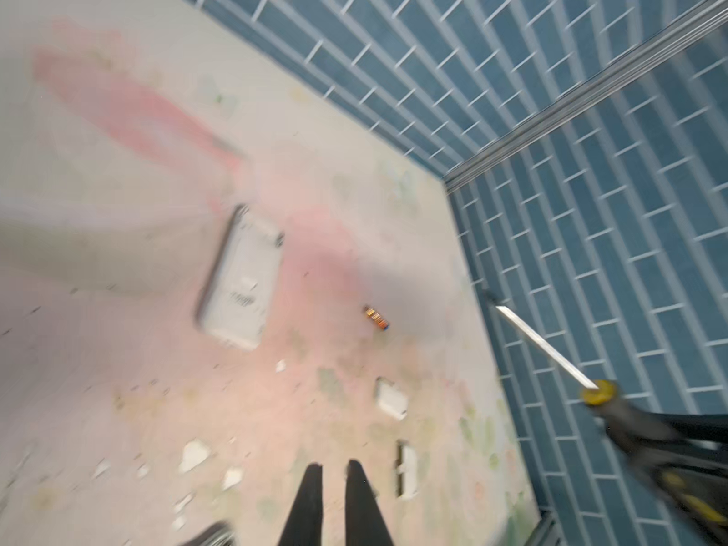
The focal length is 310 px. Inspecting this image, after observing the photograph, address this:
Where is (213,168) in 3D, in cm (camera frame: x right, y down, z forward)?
(-15.5, -9.8, 30.3)

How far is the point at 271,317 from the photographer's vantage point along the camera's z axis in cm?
29.4

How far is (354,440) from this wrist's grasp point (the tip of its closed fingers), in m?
0.26

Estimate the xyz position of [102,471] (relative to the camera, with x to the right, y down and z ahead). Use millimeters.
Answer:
(-161, 113, 163)

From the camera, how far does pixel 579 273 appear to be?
2.193 feet

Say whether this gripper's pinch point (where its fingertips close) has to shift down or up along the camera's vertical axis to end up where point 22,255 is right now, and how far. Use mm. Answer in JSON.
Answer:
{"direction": "up", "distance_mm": 69}

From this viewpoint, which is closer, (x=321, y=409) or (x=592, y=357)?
(x=321, y=409)

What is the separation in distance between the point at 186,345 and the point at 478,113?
70.3cm

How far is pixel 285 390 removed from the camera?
27.7 centimetres

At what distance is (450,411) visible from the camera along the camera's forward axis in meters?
0.48

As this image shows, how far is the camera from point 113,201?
0.730ft

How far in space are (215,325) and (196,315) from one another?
21 mm

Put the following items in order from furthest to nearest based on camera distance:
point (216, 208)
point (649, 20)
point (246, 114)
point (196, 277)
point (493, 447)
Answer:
point (649, 20) > point (493, 447) > point (246, 114) > point (216, 208) > point (196, 277)

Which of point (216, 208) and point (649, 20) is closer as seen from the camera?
point (216, 208)

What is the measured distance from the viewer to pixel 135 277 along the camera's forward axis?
21.5 cm

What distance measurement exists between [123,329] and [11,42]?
214 millimetres

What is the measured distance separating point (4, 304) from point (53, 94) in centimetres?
15.7

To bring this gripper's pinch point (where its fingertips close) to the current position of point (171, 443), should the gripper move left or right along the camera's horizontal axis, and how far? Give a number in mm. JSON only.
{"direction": "left", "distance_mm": 125}

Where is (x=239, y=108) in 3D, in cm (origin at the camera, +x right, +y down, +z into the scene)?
(-15.0, -18.0, 36.2)

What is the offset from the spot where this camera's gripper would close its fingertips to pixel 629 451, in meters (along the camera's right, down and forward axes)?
(0.143, 0.026, 0.073)

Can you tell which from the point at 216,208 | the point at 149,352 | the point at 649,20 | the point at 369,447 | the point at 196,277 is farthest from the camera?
the point at 649,20

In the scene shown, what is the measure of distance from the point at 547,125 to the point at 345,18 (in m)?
0.51

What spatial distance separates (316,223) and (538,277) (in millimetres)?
551

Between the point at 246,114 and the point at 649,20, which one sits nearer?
the point at 246,114

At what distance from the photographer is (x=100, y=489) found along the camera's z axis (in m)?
0.16

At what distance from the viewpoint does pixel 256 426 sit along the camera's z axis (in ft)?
0.80

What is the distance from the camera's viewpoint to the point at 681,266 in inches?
22.81
